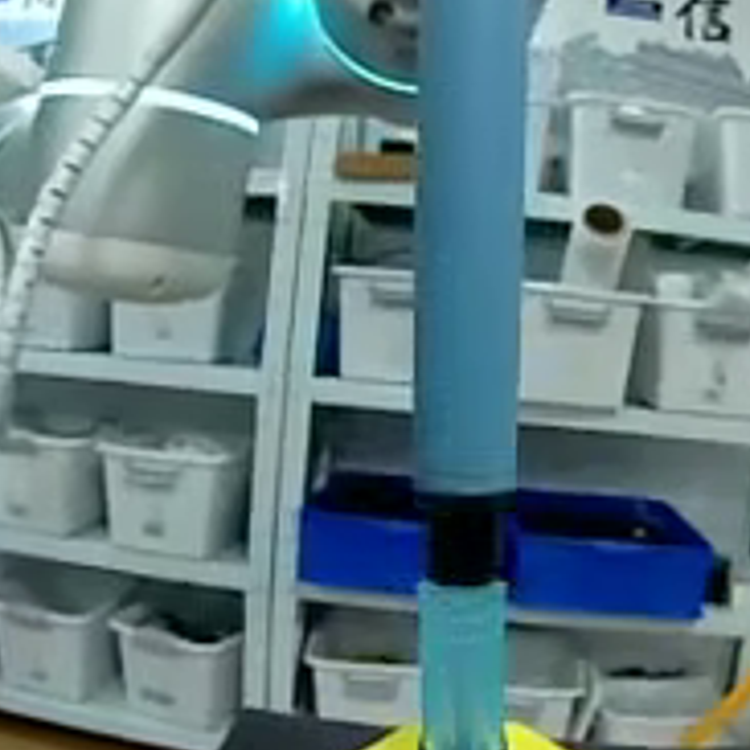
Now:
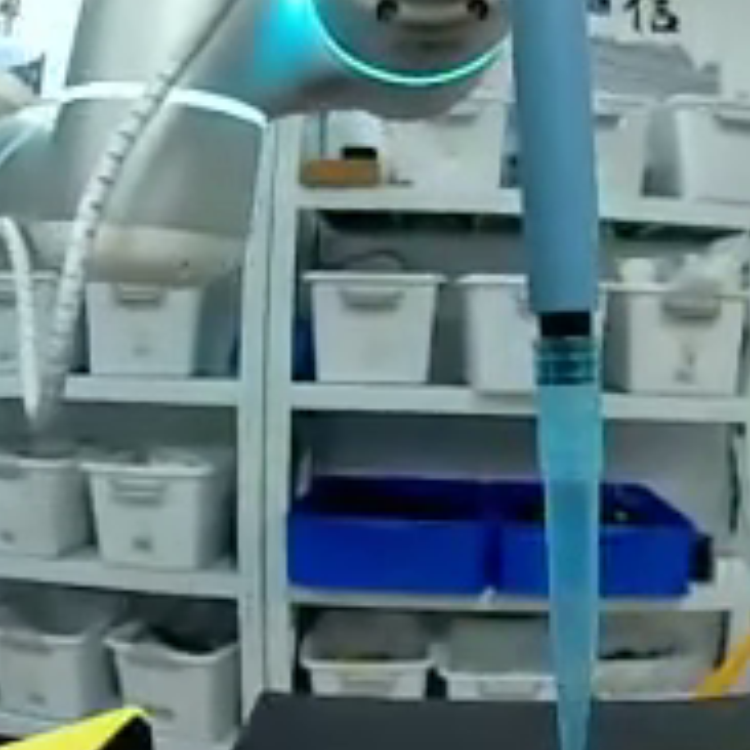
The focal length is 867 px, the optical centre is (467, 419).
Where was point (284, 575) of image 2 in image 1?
[294, 570]
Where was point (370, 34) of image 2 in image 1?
[365, 36]
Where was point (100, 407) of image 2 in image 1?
[119, 388]
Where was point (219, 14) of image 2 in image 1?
[201, 8]
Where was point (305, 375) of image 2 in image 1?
[328, 369]
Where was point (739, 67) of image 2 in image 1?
out of view
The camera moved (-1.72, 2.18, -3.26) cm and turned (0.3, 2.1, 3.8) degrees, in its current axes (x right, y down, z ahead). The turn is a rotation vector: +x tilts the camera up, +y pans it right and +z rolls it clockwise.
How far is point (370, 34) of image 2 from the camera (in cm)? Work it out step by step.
In image 1: (365, 36)
Lens distortion: too large to triangulate
Estimated depth ≈ 32.8 cm
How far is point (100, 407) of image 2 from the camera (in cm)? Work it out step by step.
In image 1: (119, 388)
Lens distortion: too large to triangulate
Estimated depth ≈ 220.3 cm
